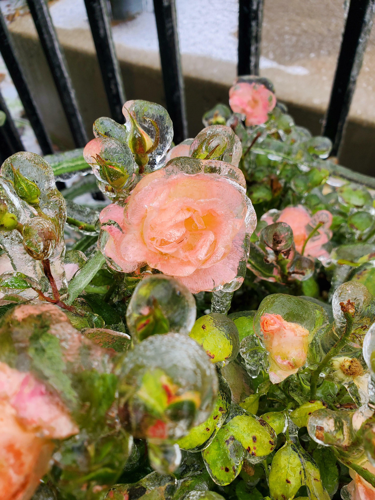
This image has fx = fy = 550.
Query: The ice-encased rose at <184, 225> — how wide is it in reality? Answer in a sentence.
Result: I'd put it at 6.8 cm.
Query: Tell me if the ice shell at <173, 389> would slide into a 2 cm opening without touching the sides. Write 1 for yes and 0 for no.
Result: 0
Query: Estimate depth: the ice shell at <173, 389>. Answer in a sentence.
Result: I'd estimate 17.6 cm.
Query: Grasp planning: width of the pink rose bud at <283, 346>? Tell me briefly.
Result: About 2.0 cm, judging by the image.
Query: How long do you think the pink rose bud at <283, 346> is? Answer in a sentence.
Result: That's around 2.9 cm.
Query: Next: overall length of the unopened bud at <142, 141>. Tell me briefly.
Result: Probably 2.5 cm.
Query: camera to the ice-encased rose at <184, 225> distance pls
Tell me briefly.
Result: 24.3 cm from the camera.
